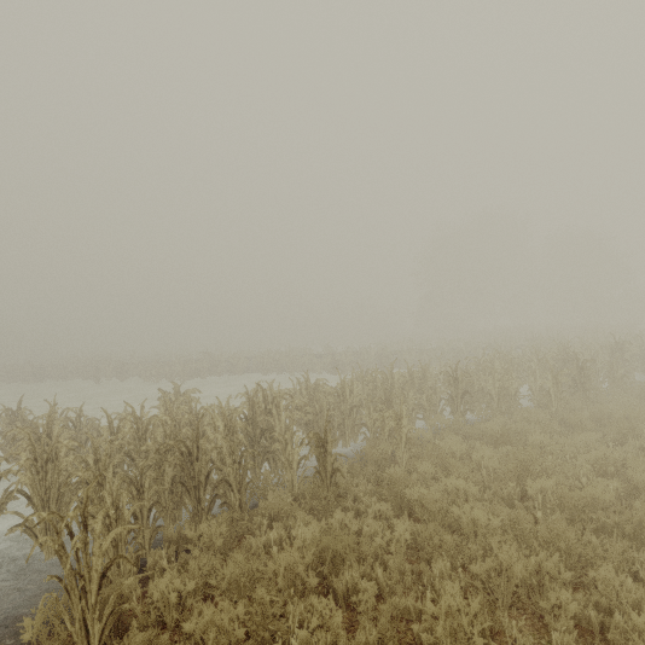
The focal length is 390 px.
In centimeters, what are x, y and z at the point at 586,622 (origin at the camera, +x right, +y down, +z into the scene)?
(268, 305, 370)

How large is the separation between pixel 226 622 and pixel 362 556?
6.07 ft

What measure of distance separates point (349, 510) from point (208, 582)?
2.45 meters

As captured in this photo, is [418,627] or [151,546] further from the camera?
[151,546]

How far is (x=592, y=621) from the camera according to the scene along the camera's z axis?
366 cm

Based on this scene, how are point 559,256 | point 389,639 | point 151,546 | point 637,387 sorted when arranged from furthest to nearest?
point 559,256 → point 637,387 → point 151,546 → point 389,639

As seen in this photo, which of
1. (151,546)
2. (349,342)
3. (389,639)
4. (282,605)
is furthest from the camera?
(349,342)

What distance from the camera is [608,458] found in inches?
272

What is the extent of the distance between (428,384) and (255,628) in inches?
390

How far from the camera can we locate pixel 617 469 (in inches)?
262

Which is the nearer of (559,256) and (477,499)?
(477,499)

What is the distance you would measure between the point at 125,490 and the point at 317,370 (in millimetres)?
19857

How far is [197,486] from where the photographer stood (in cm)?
617

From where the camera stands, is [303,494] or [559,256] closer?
[303,494]

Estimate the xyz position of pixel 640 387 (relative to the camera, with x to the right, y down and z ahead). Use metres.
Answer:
(10.06, 2.06, 11.62)

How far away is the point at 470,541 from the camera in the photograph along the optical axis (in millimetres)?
4976

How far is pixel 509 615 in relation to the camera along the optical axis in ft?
13.0

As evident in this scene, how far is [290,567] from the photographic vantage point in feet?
14.4

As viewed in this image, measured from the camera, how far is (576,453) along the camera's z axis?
7427 mm

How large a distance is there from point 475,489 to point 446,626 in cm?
270
